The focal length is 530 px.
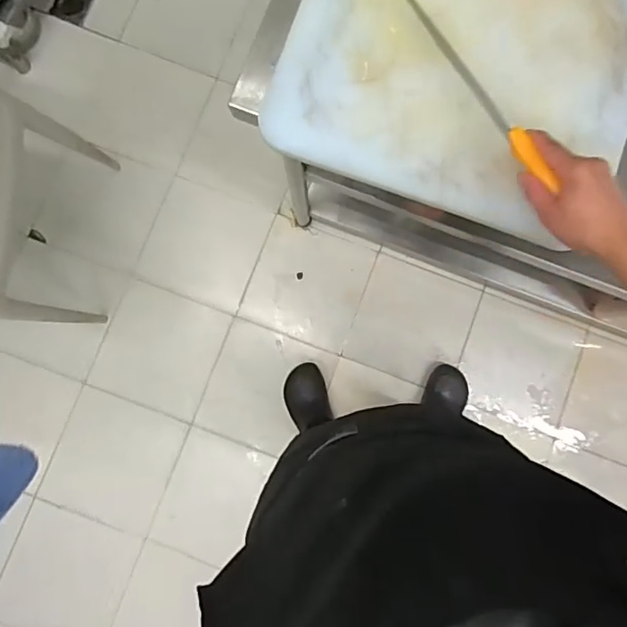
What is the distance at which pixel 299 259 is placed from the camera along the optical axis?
1.406 metres

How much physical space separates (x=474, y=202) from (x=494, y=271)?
809 millimetres

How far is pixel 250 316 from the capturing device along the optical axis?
4.660ft

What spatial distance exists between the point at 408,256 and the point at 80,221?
0.877 m

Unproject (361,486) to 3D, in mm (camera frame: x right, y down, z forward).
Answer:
(36, 124, 402)

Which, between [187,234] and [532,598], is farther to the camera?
[187,234]

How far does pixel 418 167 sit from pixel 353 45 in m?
0.153

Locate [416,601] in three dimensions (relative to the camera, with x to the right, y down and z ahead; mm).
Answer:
(48, 130, 255)

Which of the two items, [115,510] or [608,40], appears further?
[115,510]

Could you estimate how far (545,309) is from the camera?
4.487 feet

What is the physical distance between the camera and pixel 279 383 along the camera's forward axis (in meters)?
1.385

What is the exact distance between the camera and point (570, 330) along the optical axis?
1372 mm

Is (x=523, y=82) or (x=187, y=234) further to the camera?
(x=187, y=234)

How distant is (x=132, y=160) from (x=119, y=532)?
95.5cm

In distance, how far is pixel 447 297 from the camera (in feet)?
4.546

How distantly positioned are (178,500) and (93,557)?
254mm

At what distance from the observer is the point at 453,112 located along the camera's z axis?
0.564 meters

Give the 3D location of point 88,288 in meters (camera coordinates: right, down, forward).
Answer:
(-0.564, -0.072, 1.363)

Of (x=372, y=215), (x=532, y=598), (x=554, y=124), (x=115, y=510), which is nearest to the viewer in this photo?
(x=532, y=598)

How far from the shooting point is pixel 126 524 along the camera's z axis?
4.623 feet

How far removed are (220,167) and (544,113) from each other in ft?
3.224

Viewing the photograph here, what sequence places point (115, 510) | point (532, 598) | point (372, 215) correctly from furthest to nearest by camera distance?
point (115, 510)
point (372, 215)
point (532, 598)

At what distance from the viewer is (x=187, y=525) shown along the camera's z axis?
1393mm
